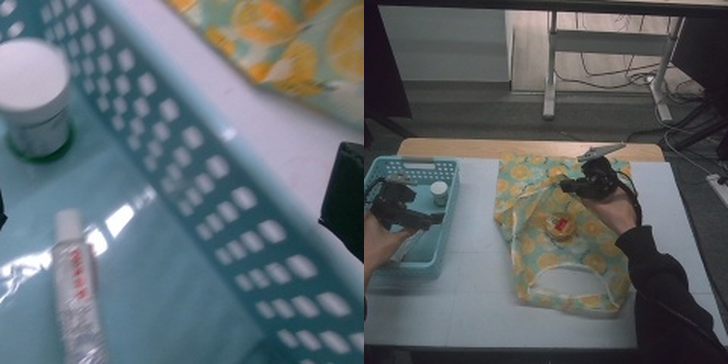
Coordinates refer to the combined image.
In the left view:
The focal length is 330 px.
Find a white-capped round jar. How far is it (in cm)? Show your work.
Location: (26, 83)
Endpoints: (2, 42), (65, 143)
Span in pixels = sqrt((65 - 2)^2 + (143 - 42)^2) = 119 px
True span ≈ 5.8 cm
Depth = focal length * true span / span in pixels = 330 * 5.8 / 119 = 16.1 cm
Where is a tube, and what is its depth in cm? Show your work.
Location: (74, 292)
Endpoints: (55, 291), (96, 284)
Span in pixels = sqrt((96 - 55)^2 + (291 - 284)^2) = 42 px
True span ≈ 1.8 cm
Depth = focal length * true span / span in pixels = 330 * 1.8 / 42 = 14.1 cm
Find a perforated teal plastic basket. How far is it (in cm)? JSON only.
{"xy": [241, 205], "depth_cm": 12.3}
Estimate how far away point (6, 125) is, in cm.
16.1
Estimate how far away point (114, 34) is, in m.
0.138
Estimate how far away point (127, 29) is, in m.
0.129
